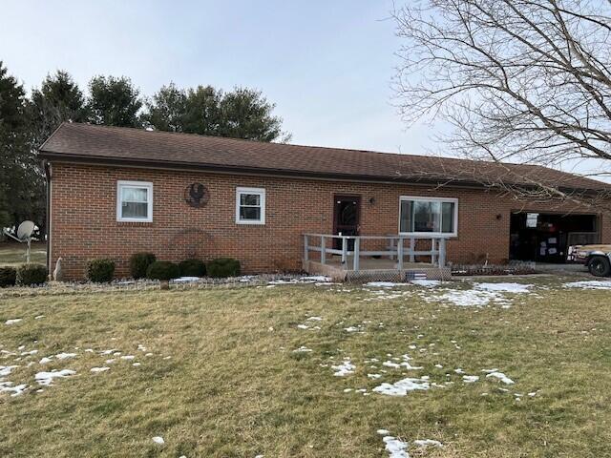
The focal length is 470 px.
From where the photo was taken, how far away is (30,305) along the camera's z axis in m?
7.64

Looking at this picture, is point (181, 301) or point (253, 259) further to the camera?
point (253, 259)

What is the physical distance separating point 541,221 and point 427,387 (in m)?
17.2

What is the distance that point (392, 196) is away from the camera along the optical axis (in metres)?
14.5

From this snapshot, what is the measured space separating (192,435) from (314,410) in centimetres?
98

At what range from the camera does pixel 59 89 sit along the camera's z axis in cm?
3209

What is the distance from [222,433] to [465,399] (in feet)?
6.81

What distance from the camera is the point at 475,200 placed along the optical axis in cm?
1560

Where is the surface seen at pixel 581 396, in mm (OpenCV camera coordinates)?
(2425, 1470, 4086)

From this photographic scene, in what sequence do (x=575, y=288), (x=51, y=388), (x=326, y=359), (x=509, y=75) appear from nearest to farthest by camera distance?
(x=51, y=388) → (x=326, y=359) → (x=509, y=75) → (x=575, y=288)

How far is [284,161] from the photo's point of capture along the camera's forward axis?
1392 centimetres

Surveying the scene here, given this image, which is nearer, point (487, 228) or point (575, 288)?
point (575, 288)

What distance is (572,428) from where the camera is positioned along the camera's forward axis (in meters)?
3.44

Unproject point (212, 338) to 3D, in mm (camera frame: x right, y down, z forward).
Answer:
(-1177, 1382, 5887)

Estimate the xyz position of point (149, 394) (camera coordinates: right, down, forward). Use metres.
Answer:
(-1.36, 1.45, 4.07)

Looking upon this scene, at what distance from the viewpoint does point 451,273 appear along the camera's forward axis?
12.3 meters

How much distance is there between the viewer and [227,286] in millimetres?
9945

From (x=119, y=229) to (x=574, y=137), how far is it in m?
9.75

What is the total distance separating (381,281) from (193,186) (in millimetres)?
5379

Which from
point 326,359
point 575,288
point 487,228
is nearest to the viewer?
point 326,359

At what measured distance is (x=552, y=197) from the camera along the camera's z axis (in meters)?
6.22

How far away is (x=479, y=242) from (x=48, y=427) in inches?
572

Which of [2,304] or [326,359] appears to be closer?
[326,359]
